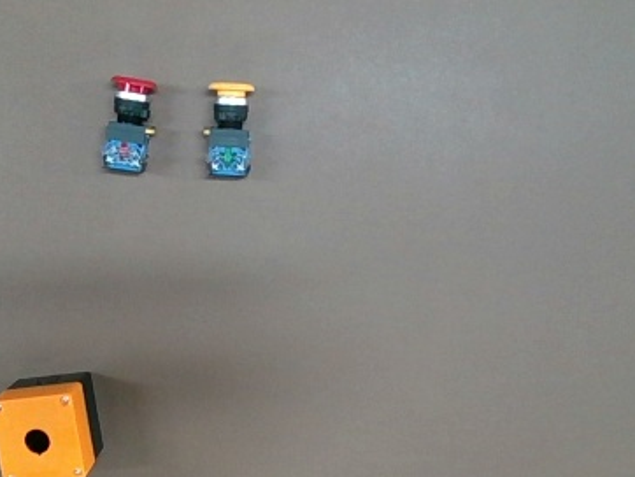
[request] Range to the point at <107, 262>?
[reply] 0.596 m.
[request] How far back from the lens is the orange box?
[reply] 0.555 m.
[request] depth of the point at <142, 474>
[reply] 0.619 m.
